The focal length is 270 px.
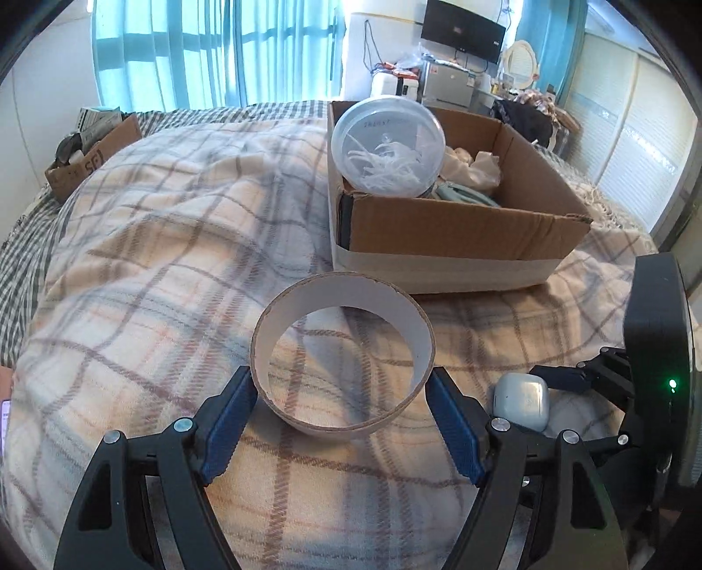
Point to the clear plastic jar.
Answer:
(386, 147)

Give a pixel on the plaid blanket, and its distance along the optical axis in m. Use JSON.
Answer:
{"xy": [154, 263], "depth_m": 0.159}

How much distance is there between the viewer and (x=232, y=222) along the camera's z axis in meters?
0.20

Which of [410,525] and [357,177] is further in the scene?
[357,177]

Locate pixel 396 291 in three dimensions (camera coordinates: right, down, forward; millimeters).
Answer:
(28, -4, 132)

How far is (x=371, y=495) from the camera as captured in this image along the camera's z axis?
0.328ft

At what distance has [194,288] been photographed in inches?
5.95

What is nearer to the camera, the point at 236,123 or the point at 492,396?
the point at 492,396

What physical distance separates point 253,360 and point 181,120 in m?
0.64

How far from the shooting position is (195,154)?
0.29 metres

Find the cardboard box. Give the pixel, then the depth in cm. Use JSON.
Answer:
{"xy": [461, 237], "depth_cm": 15.4}

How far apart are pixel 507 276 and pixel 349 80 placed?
2.27m

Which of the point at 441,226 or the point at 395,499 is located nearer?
the point at 395,499

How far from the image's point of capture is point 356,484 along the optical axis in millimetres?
101

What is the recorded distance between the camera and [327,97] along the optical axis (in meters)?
1.82

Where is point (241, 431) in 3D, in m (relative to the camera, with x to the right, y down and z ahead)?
(-0.038, 0.051, 0.090)

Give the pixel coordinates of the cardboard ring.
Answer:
(342, 351)

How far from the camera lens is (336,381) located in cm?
15.9

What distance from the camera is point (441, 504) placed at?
0.366 feet

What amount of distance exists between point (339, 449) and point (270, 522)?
5.0 centimetres

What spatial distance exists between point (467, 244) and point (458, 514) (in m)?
0.17
